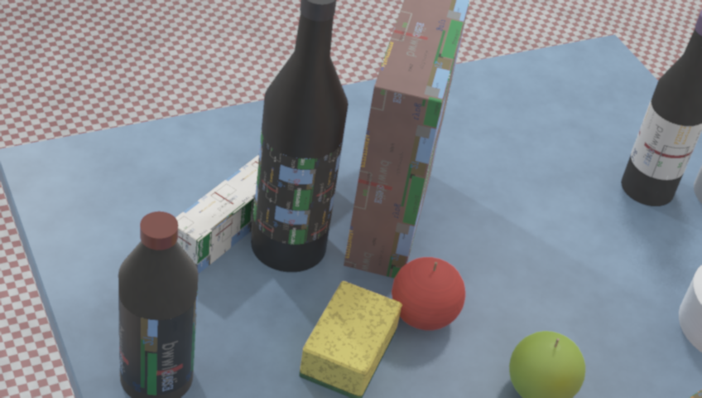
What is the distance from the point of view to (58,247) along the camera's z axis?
118.1 cm

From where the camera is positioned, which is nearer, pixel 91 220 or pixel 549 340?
pixel 549 340

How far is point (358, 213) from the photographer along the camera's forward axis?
1156mm

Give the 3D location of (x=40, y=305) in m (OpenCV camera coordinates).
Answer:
(-0.503, 0.172, 1.975)

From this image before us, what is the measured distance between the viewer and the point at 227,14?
2611 mm

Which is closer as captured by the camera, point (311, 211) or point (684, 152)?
point (311, 211)

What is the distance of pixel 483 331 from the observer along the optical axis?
46.04 inches

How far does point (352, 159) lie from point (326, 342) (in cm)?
29.6

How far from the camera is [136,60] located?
245.9cm

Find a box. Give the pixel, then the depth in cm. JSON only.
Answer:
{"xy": [403, 133], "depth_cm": 108.0}

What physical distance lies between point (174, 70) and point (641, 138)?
1.352 meters

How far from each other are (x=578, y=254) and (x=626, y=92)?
29.8 centimetres

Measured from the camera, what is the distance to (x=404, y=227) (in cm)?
115.5

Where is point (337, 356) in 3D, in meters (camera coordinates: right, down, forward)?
(-0.012, 0.139, 1.073)

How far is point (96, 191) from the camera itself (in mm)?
1242

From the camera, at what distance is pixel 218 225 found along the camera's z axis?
1162 mm

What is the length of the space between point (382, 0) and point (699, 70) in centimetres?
156.0

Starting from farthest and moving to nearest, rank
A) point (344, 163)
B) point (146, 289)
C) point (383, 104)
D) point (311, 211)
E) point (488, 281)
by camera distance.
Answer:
point (344, 163) → point (488, 281) → point (311, 211) → point (383, 104) → point (146, 289)
